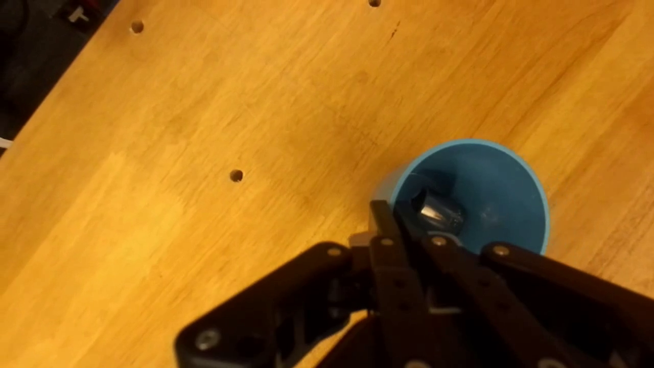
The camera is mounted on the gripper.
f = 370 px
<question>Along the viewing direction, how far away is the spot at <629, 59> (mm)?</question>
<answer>256</answer>
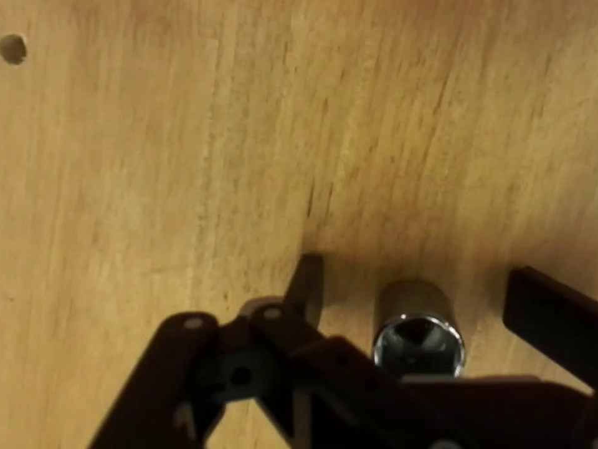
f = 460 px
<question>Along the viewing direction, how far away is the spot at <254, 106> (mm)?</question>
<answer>153</answer>
